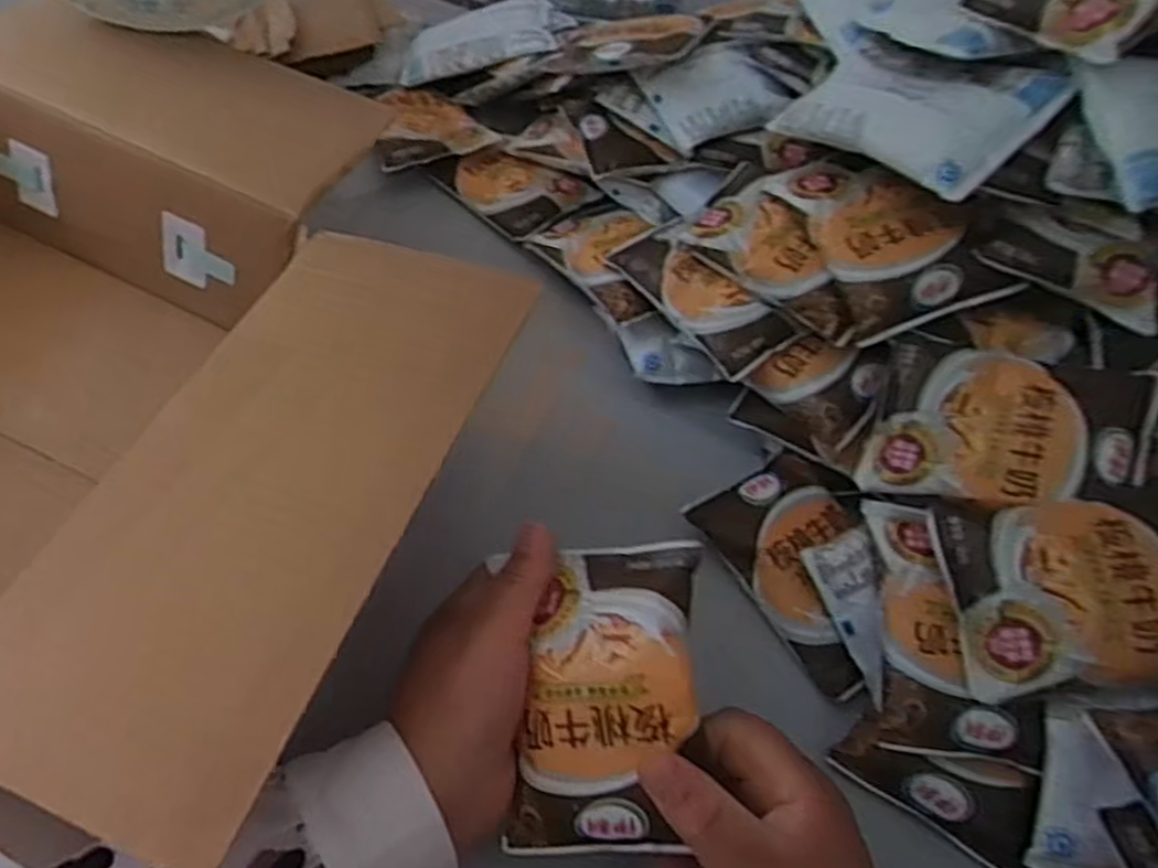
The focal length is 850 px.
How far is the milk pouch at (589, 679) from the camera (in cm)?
35.9
